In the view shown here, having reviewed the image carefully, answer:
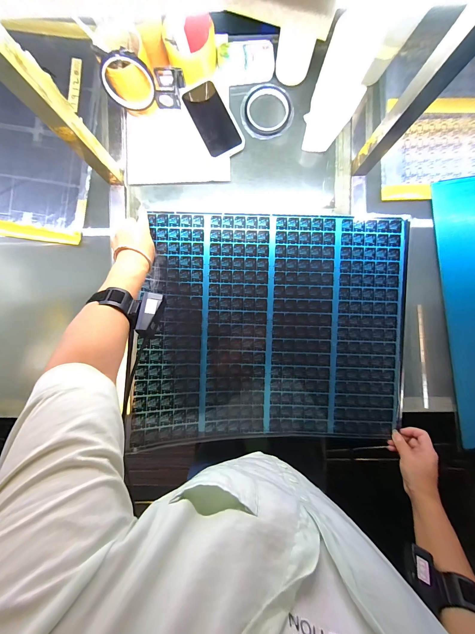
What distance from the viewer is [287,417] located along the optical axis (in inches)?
20.07

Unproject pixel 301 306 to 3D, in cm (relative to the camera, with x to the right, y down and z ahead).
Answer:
(13.6, -2.3, 50.4)

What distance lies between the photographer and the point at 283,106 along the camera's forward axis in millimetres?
483

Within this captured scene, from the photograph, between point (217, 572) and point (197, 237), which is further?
point (197, 237)

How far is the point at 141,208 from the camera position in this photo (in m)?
0.506

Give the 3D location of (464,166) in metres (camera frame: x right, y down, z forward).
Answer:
(0.465, -0.308, 0.488)

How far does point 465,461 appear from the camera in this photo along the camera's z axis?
117.4 cm

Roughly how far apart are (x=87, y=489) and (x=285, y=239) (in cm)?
48.2

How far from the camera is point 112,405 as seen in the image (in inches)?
10.59

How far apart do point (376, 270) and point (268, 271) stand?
0.226 meters

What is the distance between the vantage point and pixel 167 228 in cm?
50.1

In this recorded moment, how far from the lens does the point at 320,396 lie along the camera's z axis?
50.9 cm

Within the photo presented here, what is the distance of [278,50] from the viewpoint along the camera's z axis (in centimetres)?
45.6

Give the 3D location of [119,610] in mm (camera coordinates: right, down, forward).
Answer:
(-69, 171, 139)

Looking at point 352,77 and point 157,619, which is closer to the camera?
point 157,619

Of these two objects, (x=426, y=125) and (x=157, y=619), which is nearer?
(x=157, y=619)

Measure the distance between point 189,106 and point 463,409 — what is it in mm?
1514

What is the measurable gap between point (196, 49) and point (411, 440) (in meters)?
0.888

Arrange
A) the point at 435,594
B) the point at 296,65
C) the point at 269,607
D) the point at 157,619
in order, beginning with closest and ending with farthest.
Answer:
the point at 157,619 → the point at 269,607 → the point at 435,594 → the point at 296,65

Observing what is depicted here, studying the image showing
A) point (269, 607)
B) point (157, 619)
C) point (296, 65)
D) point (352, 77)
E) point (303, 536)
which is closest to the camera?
point (157, 619)

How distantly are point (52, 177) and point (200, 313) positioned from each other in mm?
421

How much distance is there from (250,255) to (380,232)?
275 mm

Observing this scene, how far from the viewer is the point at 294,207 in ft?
1.659
